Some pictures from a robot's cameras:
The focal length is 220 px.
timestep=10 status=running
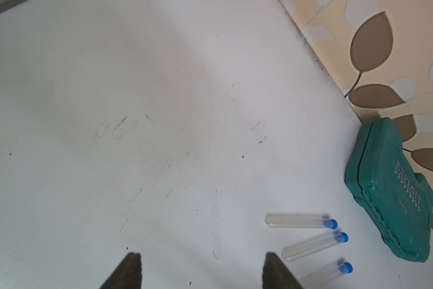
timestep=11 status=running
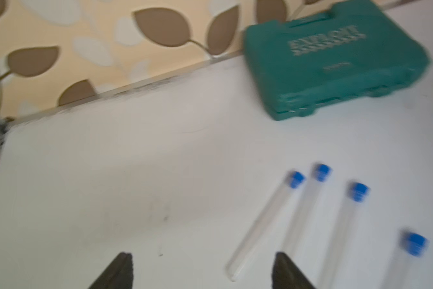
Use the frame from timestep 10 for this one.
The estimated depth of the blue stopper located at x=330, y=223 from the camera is 0.384 metres.
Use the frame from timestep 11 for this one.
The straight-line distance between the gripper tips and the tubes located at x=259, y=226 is 0.216 metres.
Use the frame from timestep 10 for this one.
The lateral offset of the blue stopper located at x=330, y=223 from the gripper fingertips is 0.227 metres to the right.
